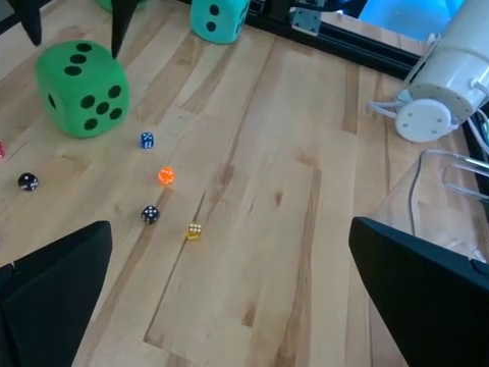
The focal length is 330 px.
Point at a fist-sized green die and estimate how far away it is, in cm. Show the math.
Position in the image: (80, 74)
Endpoints: (64, 42), (102, 132)
Size in the image = √((102 − 64)² + (132 − 42)²) = 98 px
Real size ≈ 10.4 cm
Distance from the camera = focal length × real size / size in the image = 330 × 10.4 / 98 = 35.0 cm
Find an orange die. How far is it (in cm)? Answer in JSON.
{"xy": [166, 173], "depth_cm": 37.0}
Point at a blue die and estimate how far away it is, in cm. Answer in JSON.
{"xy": [219, 15], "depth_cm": 52.7}
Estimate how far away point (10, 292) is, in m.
0.06
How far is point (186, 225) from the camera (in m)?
0.35
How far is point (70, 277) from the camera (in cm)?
8.1
